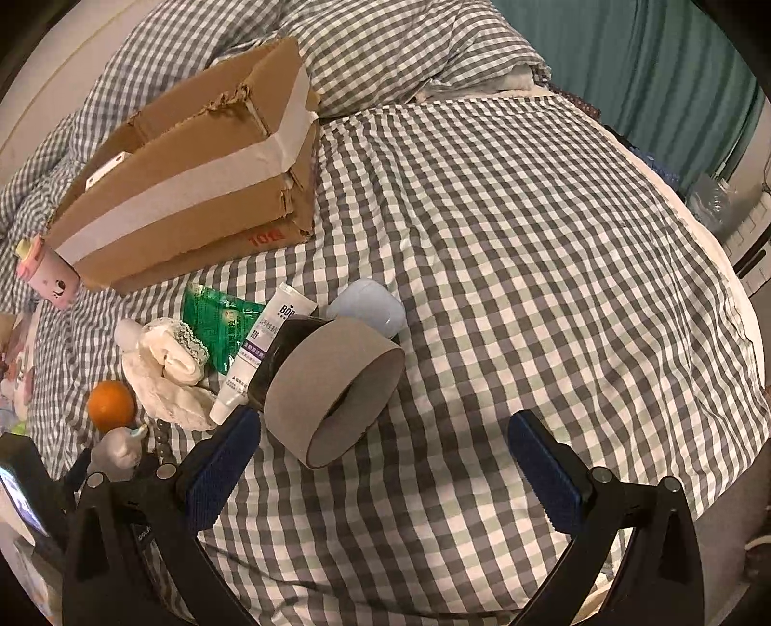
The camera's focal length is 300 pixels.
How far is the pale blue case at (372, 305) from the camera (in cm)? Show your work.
True span ≈ 4.7 cm
Edges: (338, 294), (405, 316)
Span in the image = sqrt((405 - 338)^2 + (316 - 294)^2) = 71 px
Depth = focal length * true span / span in the image = 300 * 4.7 / 71 = 19.9 cm
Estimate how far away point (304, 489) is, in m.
0.155
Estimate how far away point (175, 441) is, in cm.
17.7
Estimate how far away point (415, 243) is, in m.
0.218
